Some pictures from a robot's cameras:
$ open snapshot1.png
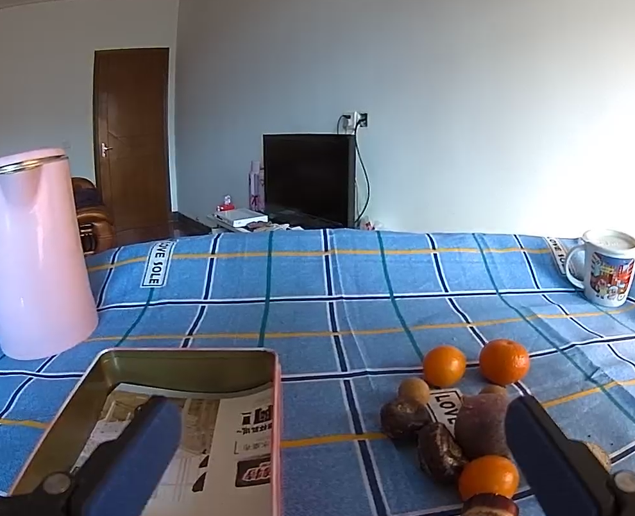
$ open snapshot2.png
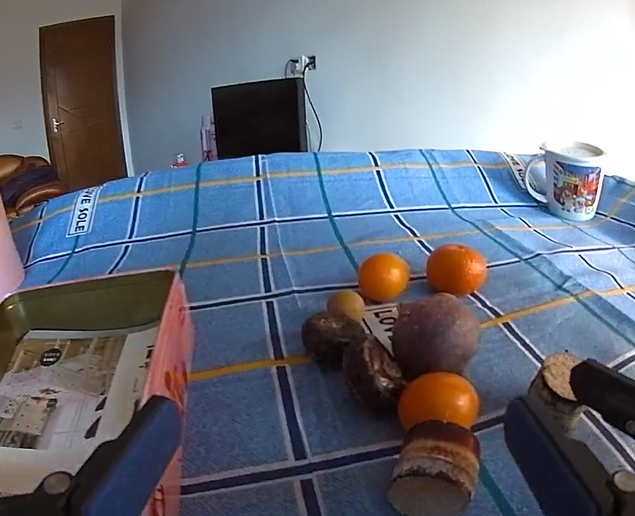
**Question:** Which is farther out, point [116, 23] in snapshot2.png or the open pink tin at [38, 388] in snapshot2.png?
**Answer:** point [116, 23] in snapshot2.png

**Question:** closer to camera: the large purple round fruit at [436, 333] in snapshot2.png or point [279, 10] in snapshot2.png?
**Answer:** the large purple round fruit at [436, 333] in snapshot2.png

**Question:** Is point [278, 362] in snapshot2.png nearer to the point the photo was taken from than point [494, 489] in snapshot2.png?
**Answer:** no

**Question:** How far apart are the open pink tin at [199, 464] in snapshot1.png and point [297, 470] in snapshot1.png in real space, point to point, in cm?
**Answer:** ~7 cm

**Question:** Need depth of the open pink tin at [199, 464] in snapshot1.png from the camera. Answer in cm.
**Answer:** ~23 cm

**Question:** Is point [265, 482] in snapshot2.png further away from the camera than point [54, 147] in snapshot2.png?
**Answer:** no

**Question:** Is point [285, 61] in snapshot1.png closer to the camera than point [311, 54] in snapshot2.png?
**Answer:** no

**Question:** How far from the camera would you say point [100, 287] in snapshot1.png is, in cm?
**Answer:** ~49 cm

